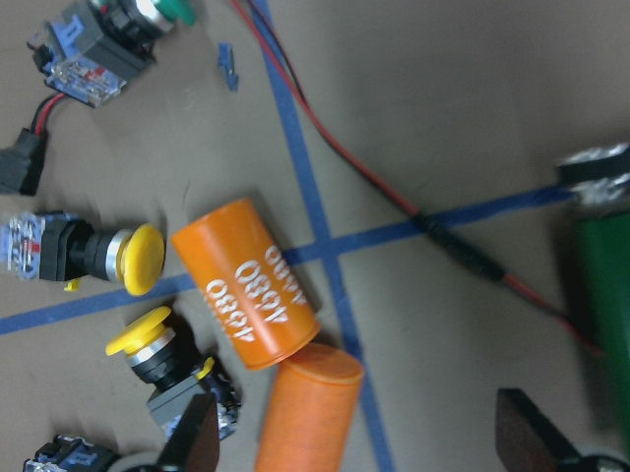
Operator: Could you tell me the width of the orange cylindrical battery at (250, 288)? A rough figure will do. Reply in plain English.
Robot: Side to side, the width of the orange cylindrical battery at (250, 288) is about 0.04 metres.
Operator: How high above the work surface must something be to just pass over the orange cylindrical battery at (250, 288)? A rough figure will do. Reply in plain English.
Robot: The top of the orange cylindrical battery at (250, 288) is 0.04 metres above the work surface.
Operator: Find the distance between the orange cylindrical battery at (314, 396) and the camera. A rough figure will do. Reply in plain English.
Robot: The orange cylindrical battery at (314, 396) lies at roughly 0.23 metres from the camera.
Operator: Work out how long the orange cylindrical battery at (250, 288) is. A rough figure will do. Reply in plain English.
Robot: Along its longest axis, the orange cylindrical battery at (250, 288) measures 0.08 metres.
